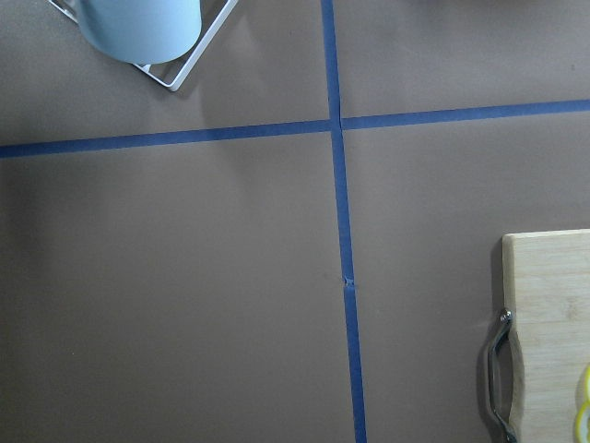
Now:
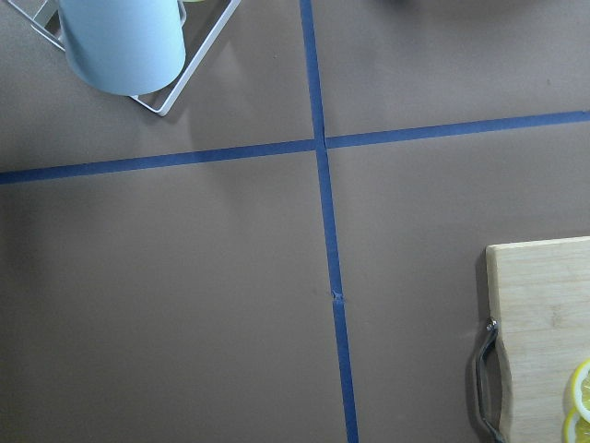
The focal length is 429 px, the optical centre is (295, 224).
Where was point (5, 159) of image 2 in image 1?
[9, 131]
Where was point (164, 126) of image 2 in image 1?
[175, 102]
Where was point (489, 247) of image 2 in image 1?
[506, 236]
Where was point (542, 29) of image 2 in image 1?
[568, 12]
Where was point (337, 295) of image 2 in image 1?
[349, 281]
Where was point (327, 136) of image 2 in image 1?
[343, 116]
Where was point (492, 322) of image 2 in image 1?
[507, 313]
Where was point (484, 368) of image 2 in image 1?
[496, 359]
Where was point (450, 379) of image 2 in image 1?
[461, 370]
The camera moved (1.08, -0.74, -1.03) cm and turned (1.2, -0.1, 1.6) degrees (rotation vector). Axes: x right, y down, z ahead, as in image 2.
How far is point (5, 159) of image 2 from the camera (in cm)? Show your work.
In image 1: (9, 131)
Lens distortion: small
With the camera's turn undone = (9, 131) rotated by (-1.2, 0.1, -1.6) degrees = (9, 148)
Shift in y = 148 − 159 = -11 px
Pixels from centre = 148 − 224 = -76 px
Depth = (focal length × move down − pixels from centre × move ahead) / shift = (429 × (-0.74) − (-76) × (-1.03)) / (-11) = (-317.46 − 78.28) / (-11) = -395.74 / (-11) = 36.0 cm
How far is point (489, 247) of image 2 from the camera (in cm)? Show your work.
In image 1: (506, 236)
Lens distortion: small
With the camera's turn undone = (506, 236) rotated by (-1.2, 0.1, -1.6) degrees = (507, 239)
Shift in x = 507 − 489 = 18 px
Pixels from centre = 507 − 295 = 212 px
Depth = (focal length × move right − pixels from centre × move ahead) / shift = (429 × 1.08 − 212 × (-1.03)) / 18 = (463.32 − (-218.36)) / 18 = 681.68 / 18 = 37.9 cm
